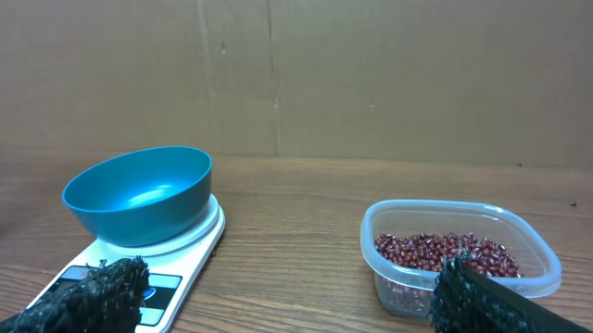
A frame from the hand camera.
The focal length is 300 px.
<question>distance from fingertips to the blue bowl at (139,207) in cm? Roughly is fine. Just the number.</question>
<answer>25</answer>
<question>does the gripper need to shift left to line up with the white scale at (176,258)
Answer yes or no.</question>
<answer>yes</answer>
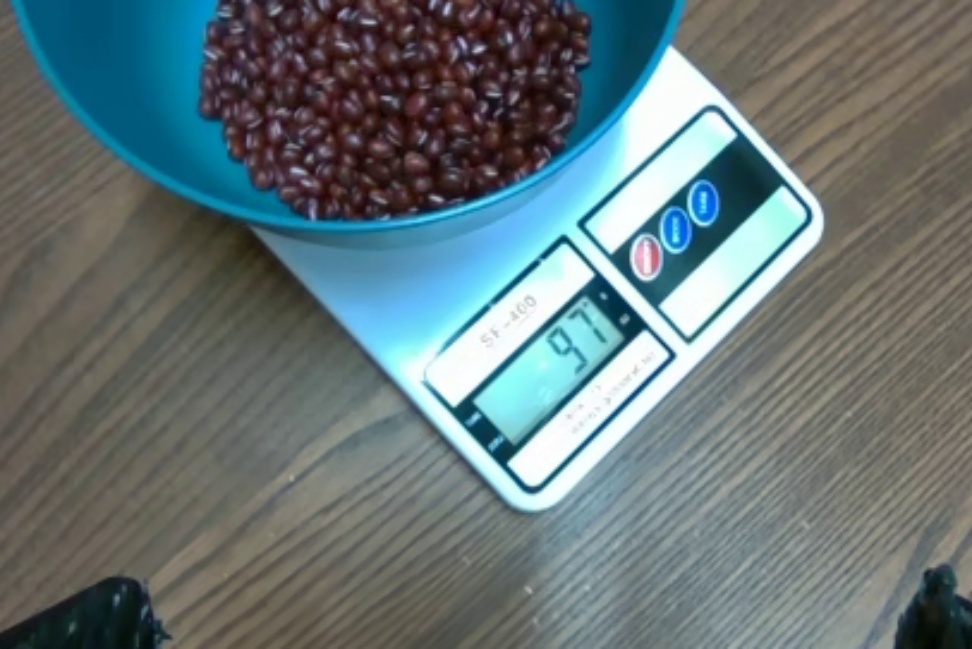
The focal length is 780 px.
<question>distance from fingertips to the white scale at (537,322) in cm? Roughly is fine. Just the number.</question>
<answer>17</answer>
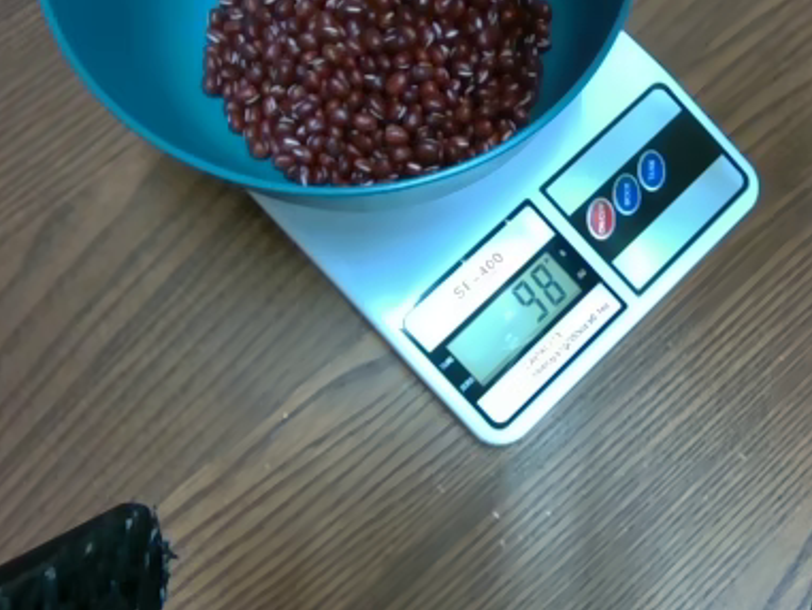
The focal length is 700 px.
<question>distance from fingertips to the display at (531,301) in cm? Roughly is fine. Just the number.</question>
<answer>17</answer>
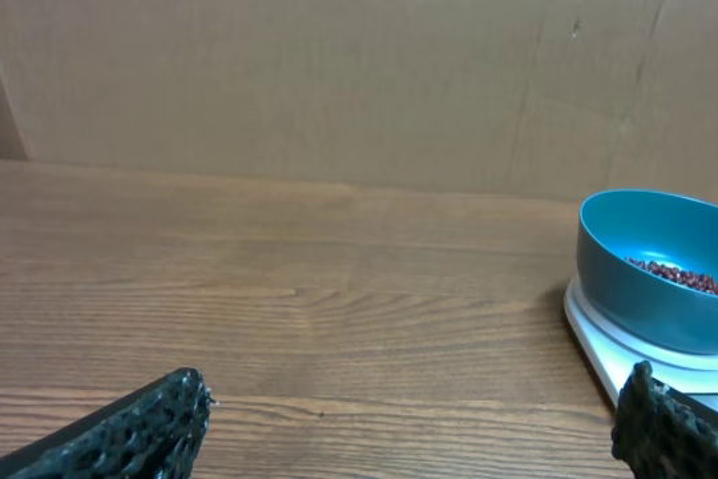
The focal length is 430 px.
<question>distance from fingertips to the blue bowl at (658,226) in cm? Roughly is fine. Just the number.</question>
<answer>39</answer>
